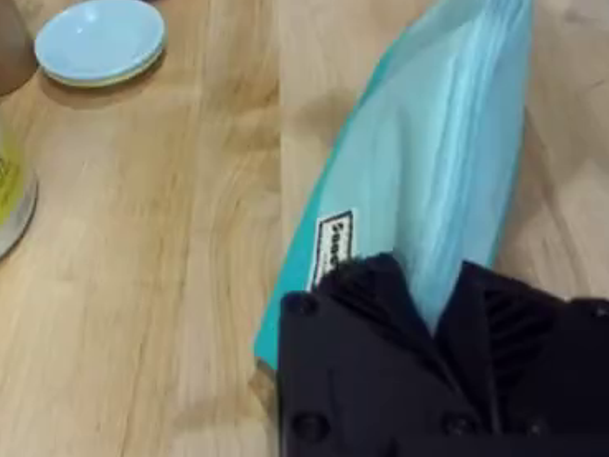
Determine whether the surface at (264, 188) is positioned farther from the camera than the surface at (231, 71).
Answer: No.
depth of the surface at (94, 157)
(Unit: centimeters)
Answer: 32.3cm.
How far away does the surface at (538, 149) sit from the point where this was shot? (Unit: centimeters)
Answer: 32.3cm.
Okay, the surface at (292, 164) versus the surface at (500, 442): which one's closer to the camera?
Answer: The surface at (500, 442).
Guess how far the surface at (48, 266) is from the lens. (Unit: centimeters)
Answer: 28.3cm.
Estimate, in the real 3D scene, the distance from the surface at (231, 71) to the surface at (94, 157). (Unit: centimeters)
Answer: 9.8cm.
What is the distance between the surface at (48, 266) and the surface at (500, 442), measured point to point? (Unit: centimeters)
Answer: 24.4cm.
